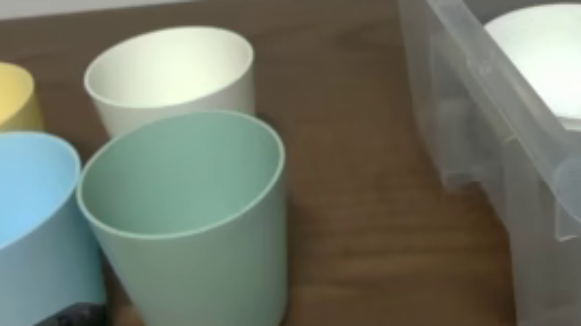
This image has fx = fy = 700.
How far is pixel column 74, row 260 from me, looking through this camera?
A: 7.0 inches
B: 11.5 inches
C: 2.6 inches
D: 4.2 inches
Answer: B: 11.5 inches
How far is pixel column 85, row 109 from me, looking through this camera?
A: 4.4 inches
B: 2.1 inches
C: 9.2 inches
D: 19.5 inches
Answer: D: 19.5 inches
How far is pixel column 11, row 139 from me, looking through this camera?
A: 8.5 inches
B: 12.4 inches
C: 25.9 inches
D: 17.9 inches
Answer: B: 12.4 inches
How far is pixel column 147, row 102 from me, looking through this camera?
A: 30.8 inches
B: 15.1 inches
Answer: B: 15.1 inches
How far is pixel column 258, row 37 from me, looking through this camera?
A: 21.7 inches
B: 14.6 inches
Answer: A: 21.7 inches
